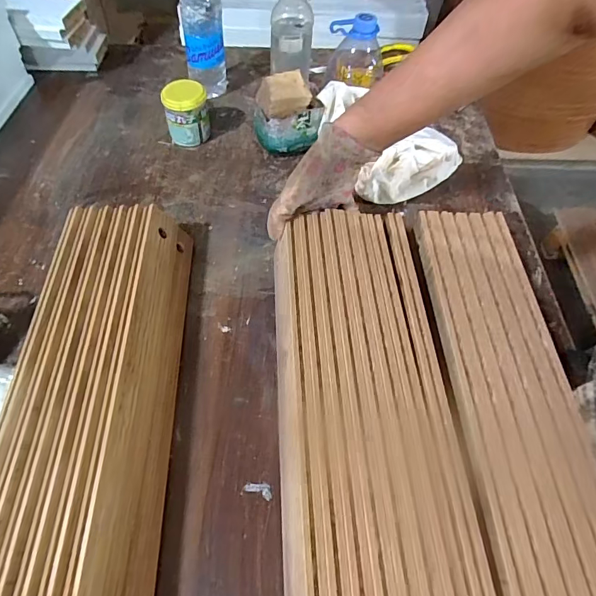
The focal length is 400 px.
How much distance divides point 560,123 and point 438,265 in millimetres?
1501

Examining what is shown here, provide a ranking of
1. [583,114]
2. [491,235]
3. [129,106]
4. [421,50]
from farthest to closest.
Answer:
[583,114] > [129,106] > [491,235] > [421,50]

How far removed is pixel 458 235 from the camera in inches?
17.52

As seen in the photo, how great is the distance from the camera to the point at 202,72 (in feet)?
2.175

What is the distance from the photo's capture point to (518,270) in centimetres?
42.6

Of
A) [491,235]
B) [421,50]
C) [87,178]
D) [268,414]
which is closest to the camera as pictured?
[421,50]

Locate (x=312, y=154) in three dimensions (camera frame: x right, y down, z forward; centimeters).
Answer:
(1.3, -14.7, 40.6)

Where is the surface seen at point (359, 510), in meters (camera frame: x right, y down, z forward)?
(0.044, 0.157, 0.306)

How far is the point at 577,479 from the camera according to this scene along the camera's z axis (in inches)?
12.92

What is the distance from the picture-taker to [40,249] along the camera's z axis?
1.602 feet

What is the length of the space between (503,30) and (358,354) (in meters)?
0.272

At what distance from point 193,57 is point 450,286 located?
52.5 centimetres

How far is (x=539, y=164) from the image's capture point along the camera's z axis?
1.699m

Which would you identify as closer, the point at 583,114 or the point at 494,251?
the point at 494,251

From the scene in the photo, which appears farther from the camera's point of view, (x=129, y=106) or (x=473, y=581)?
(x=129, y=106)

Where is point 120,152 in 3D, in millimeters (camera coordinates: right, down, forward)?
(-278, -226, 592)

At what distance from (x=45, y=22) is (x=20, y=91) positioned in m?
0.124

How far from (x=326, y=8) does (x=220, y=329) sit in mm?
1667

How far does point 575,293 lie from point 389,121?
138.2 centimetres

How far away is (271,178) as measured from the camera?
58.2 cm

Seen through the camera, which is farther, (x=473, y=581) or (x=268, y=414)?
(x=268, y=414)

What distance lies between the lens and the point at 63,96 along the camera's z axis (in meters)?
0.652

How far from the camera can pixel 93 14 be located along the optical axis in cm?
188.3
